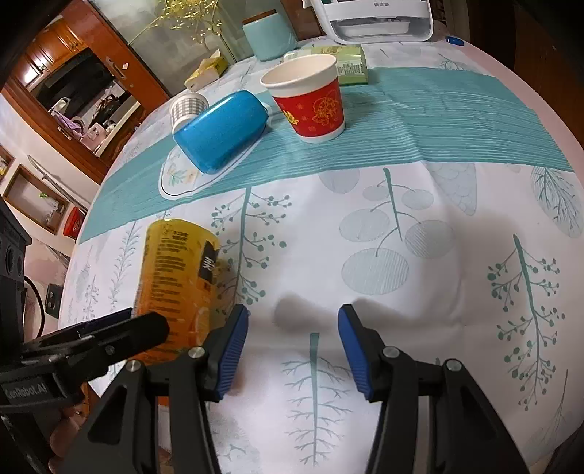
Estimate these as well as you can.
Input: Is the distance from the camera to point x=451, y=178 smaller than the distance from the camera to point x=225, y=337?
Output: no
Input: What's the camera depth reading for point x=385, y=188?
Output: 16 cm
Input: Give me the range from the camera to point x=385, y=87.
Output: 21 cm
